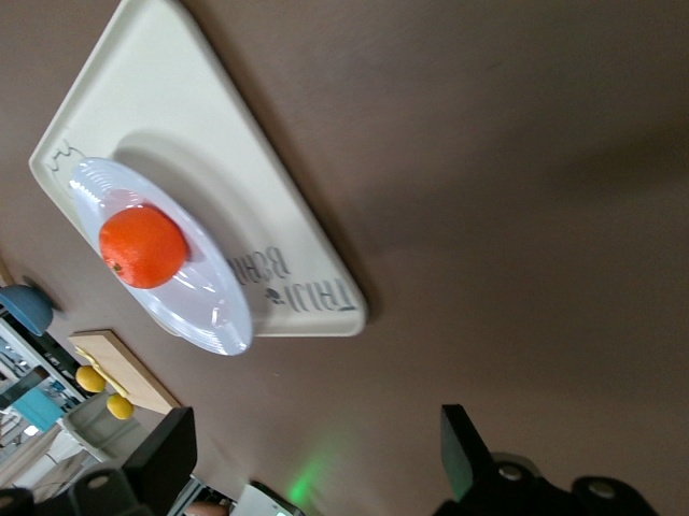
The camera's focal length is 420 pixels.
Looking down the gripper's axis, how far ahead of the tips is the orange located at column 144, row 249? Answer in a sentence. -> Looking down the gripper's axis, the fingertips are behind the orange located at column 144, row 249 by 19.7 centimetres.
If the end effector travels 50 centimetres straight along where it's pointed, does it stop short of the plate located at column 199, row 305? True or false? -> False
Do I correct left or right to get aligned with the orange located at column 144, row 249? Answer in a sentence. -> The lateral correction needed for the orange located at column 144, row 249 is to the left.
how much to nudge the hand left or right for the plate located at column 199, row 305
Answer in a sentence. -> The side-to-side move that centers the gripper on the plate located at column 199, row 305 is 14.3 centimetres left.
